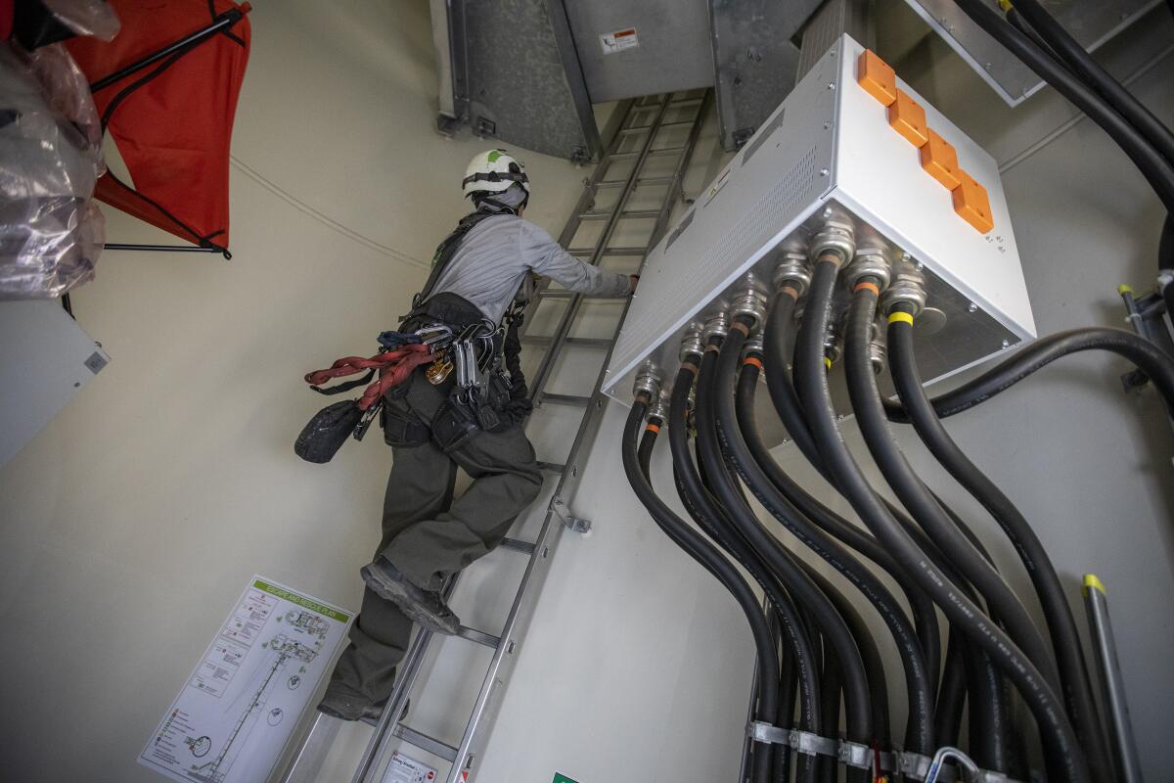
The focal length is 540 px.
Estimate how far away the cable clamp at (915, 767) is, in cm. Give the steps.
Endpoints: (894, 760), (931, 760)
Actual size ≈ 4.8 cm
Size in pixels = 931 − 894 = 37 px
Depth = focal length × actual size ÷ size in pixels = 540 × 4.8 ÷ 37 = 70.1 cm
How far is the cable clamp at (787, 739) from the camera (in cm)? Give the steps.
Endpoints: (747, 729), (838, 750)
Actual size ≈ 14.8 cm
Size in pixels = √((838 − 747)² + (750 − 729)²) = 93 px
Depth = focal length × actual size ÷ size in pixels = 540 × 14.8 ÷ 93 = 85.9 cm
